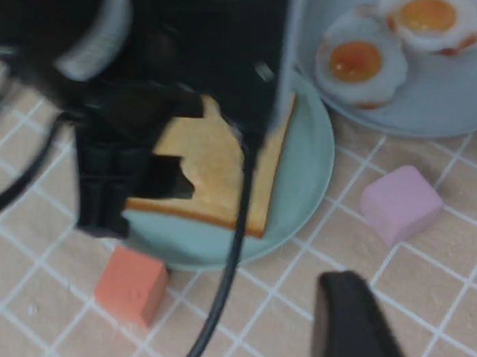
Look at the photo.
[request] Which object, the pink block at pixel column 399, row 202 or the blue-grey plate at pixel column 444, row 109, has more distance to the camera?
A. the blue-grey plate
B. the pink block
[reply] A
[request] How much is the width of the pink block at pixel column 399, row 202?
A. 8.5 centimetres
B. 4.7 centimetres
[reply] B
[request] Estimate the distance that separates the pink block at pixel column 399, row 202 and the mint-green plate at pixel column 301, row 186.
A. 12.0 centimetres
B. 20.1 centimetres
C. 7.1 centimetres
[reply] C
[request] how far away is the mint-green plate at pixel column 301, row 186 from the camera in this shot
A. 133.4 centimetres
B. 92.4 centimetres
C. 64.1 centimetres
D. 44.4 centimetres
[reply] D
